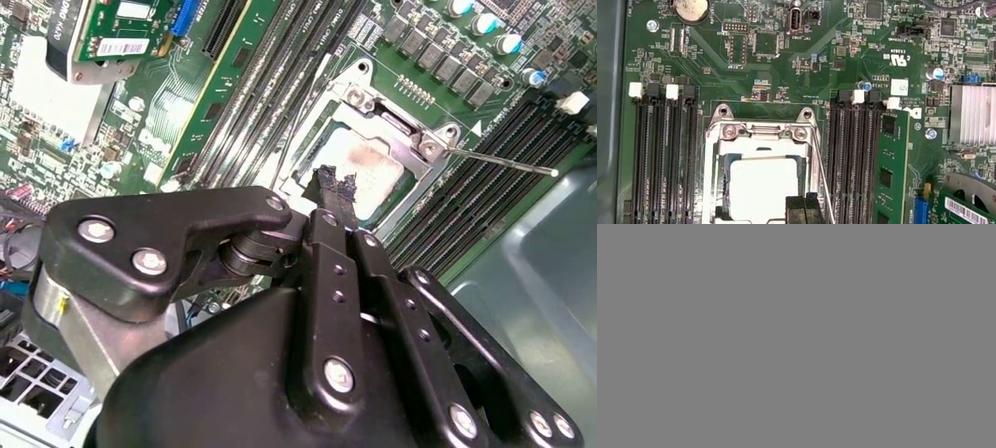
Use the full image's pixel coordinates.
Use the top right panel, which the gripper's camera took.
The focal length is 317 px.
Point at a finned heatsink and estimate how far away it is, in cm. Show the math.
Pixel: (982, 115)
Endpoints: (982, 144), (984, 86)
Size in pixels = sqrt((984 - 982)^2 + (144 - 86)^2) = 58 px
Actual size ≈ 4.1 cm
Distance from the camera = focal length * actual size / size in pixels = 317 * 4.1 / 58 = 22.4 cm
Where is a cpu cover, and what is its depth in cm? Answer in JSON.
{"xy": [763, 131], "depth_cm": 20.4}
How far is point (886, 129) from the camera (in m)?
0.205
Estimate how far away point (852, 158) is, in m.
0.215
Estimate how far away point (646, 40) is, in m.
0.197
